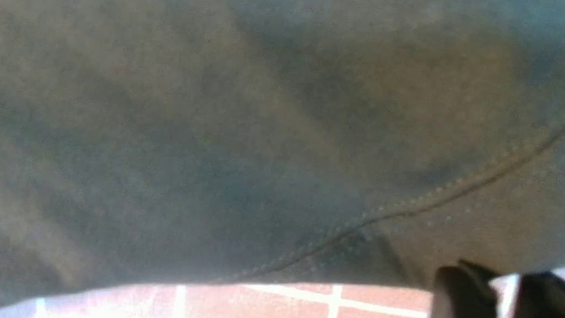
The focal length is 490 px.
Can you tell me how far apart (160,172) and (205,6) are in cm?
4.9

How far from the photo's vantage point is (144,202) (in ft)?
0.493

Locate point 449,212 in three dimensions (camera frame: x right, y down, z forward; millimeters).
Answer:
(45, 14, 131)

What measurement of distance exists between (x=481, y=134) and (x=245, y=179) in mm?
65

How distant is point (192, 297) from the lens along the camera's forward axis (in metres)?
0.161

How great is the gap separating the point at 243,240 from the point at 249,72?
50 millimetres

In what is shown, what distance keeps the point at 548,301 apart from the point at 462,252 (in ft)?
0.141

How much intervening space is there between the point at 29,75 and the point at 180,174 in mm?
51

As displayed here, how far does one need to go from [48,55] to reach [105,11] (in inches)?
0.86

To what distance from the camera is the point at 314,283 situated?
149 millimetres

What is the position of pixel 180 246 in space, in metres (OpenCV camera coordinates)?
(-0.031, 0.027, 0.153)

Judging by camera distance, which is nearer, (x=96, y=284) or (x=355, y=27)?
(x=355, y=27)

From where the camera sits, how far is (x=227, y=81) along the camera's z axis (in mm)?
136

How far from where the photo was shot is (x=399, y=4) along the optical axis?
12.3 centimetres

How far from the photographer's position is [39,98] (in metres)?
0.148

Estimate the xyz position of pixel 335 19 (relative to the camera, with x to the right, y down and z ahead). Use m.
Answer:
(0.013, -0.035, 0.126)

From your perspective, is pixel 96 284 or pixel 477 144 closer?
pixel 477 144

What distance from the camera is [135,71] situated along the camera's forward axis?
0.140 metres

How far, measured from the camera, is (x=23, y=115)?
0.494 feet

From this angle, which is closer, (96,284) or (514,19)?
(514,19)

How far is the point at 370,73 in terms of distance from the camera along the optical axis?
0.419 feet
